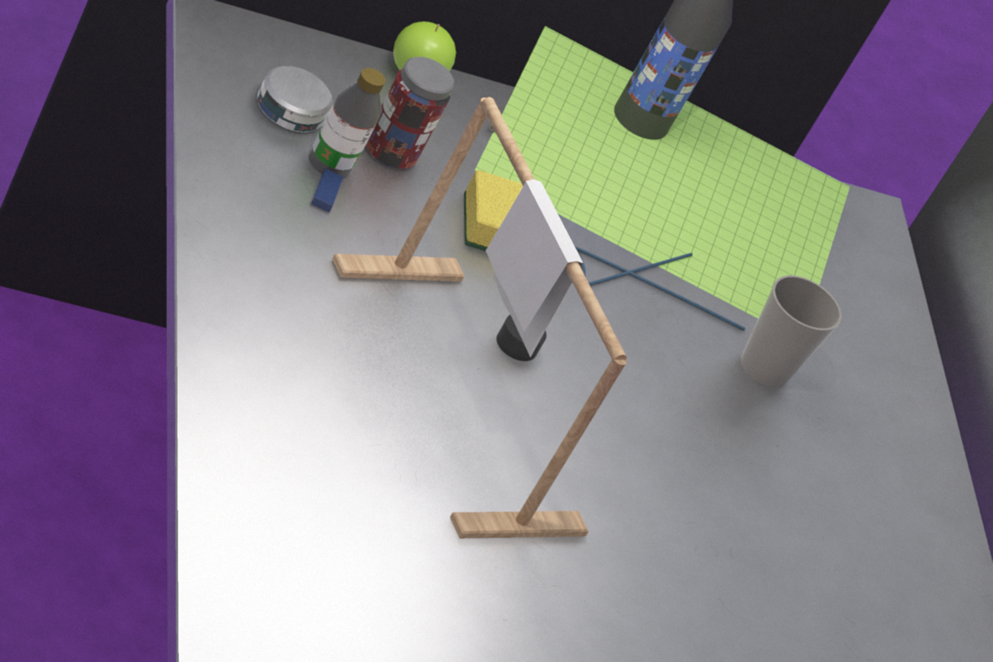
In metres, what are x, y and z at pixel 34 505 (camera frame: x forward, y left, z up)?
(4.417, 0.627, -0.236)

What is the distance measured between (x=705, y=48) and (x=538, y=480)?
724 mm

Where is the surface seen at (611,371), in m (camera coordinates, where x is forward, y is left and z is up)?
(3.333, -0.118, -0.042)

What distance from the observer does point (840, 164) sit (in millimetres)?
5830

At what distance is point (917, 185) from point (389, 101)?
2253 millimetres

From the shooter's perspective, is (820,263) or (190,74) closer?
(190,74)

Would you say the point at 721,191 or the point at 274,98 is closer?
the point at 274,98

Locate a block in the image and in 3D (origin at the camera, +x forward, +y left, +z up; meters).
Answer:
(326, 190), at (3.754, 0.195, 0.162)

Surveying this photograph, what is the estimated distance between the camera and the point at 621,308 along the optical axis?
384.2 cm

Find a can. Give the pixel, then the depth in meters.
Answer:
[295, 99], 3.815 meters

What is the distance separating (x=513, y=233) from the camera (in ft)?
11.44

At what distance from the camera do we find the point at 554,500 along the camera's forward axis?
354.8cm

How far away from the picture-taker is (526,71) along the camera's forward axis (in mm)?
4114

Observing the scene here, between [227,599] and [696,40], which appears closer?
[227,599]

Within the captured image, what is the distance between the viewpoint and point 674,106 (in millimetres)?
4087

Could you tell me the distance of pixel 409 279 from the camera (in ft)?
12.19

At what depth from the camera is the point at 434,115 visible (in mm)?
3805

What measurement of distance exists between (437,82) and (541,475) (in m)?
0.58

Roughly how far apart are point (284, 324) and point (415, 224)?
0.21 metres
